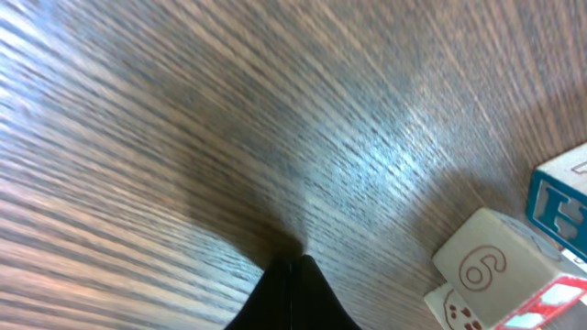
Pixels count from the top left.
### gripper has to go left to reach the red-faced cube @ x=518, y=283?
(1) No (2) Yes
1

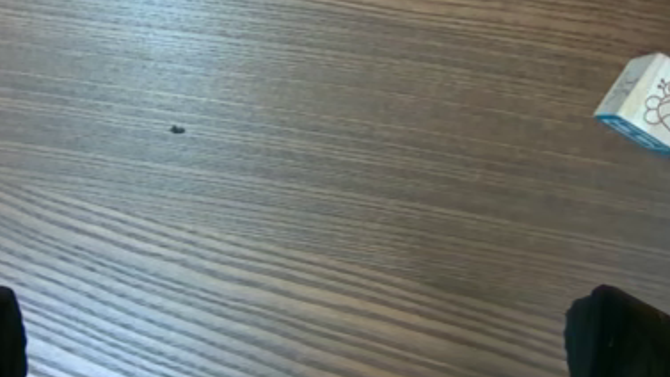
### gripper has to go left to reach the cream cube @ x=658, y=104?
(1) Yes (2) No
2

